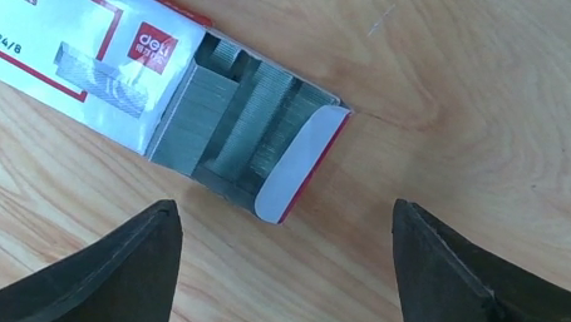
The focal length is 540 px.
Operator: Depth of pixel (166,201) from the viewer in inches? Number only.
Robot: 5.8
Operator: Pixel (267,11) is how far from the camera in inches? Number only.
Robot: 5.5
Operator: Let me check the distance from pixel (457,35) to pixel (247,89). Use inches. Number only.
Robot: 2.2
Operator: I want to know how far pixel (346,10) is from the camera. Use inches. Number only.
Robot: 5.5
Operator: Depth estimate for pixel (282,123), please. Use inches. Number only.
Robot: 5.5
